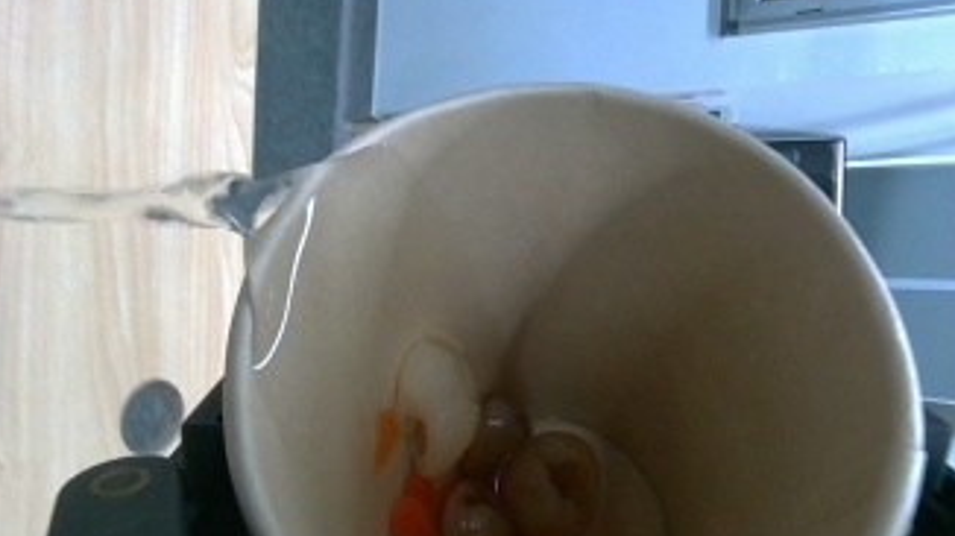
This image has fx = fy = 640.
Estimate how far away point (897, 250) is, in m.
1.769
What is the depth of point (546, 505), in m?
0.114
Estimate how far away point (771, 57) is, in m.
1.288
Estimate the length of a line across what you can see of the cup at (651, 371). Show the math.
Actual size ≈ 7.7 cm
Endpoints: (227, 371), (912, 371)
Apparent size = 912 - 227 = 685 px
